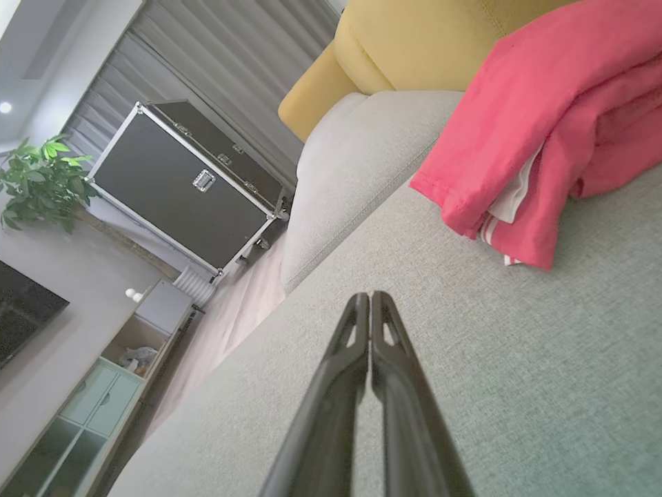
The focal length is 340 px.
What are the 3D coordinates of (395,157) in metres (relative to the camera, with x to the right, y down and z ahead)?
(0.121, -0.168, 0.640)

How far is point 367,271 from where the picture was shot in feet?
1.07

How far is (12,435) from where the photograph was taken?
6.184ft

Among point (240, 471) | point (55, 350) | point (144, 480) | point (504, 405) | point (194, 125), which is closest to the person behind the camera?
point (504, 405)

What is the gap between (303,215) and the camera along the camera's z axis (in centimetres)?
84.1

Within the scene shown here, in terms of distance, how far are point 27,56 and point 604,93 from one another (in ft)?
13.46

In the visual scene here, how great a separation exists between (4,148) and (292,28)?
2.88 m

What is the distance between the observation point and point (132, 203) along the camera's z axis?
2708 millimetres

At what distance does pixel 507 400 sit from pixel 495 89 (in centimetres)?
20.1

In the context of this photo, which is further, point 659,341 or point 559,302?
point 559,302

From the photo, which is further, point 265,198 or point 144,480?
point 265,198

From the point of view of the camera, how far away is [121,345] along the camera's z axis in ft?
9.05

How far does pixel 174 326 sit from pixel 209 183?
46.32 inches

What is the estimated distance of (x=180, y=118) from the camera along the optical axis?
9.139ft

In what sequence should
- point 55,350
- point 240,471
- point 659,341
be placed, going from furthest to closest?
point 55,350 → point 240,471 → point 659,341

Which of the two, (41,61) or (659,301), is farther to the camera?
(41,61)

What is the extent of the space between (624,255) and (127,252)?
4015 millimetres

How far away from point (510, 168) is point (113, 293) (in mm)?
3526

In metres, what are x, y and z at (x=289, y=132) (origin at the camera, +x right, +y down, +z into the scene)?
(-0.410, -1.165, 3.593)

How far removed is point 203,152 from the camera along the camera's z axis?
2634mm

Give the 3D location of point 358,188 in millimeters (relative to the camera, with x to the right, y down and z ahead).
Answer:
(54, -115, 672)

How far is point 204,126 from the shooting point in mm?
3109

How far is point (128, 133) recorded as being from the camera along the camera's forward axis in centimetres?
251.1
